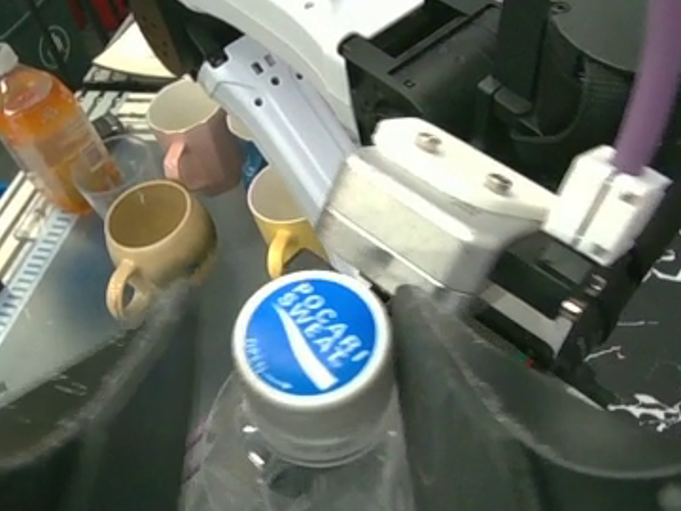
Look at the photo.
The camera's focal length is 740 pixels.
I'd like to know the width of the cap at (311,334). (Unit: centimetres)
2.7
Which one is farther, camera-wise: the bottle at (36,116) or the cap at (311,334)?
bottle
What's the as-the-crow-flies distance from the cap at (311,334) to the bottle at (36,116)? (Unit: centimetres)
68.2
